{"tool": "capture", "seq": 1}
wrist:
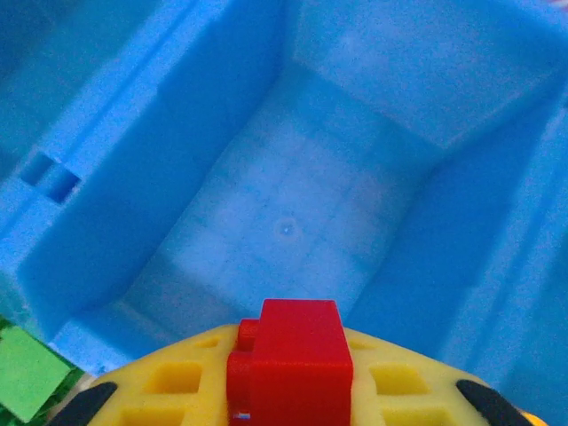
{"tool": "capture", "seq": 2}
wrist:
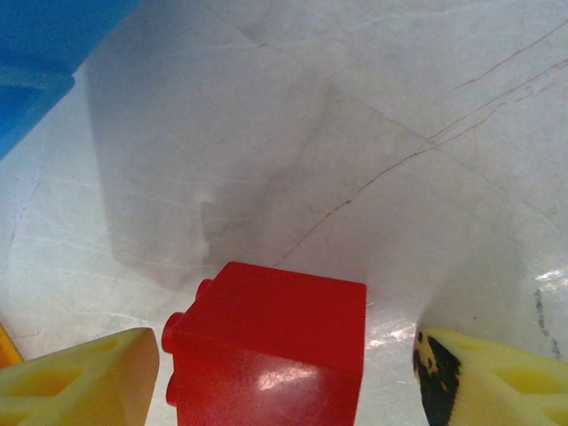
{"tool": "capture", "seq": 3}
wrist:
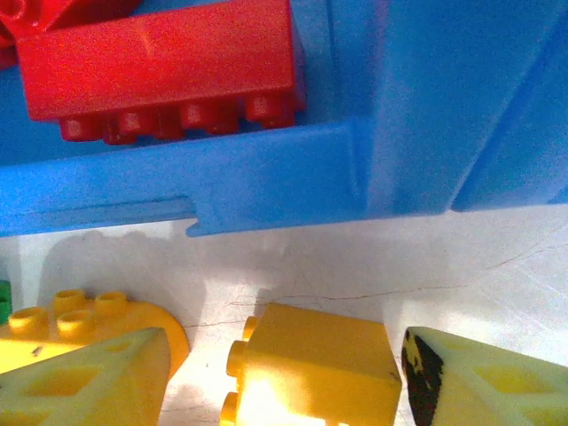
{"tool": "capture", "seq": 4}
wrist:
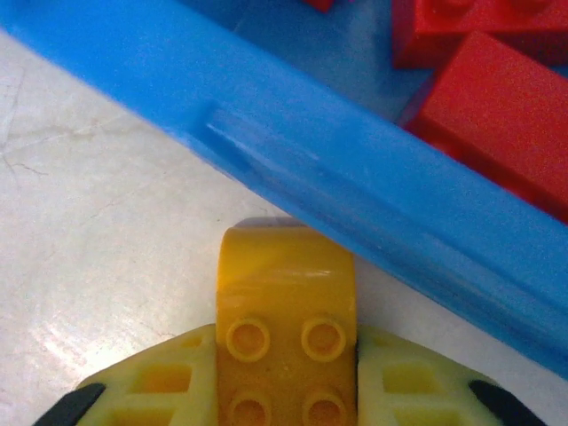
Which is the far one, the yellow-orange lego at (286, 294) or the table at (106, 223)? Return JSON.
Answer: {"estimate": "table"}
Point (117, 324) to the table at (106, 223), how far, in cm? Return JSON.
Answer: {"estimate_cm": 2.9}
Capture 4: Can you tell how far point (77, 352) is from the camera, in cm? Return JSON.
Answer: {"estimate_cm": 9.9}
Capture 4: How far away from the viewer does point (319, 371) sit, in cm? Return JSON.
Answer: {"estimate_cm": 7.5}
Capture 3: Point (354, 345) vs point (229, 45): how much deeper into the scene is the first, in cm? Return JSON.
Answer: {"estimate_cm": 2.3}
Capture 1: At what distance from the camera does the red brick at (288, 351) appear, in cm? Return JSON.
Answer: {"estimate_cm": 6.9}
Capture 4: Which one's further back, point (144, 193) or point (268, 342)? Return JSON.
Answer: {"estimate": "point (144, 193)"}
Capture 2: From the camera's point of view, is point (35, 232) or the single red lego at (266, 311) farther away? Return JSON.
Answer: {"estimate": "point (35, 232)"}
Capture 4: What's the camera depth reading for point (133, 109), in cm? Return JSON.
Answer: {"estimate_cm": 4.3}
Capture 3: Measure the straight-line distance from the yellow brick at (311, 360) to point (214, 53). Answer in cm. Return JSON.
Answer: {"estimate_cm": 7.4}
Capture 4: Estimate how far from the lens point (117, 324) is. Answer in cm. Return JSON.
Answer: {"estimate_cm": 9.9}
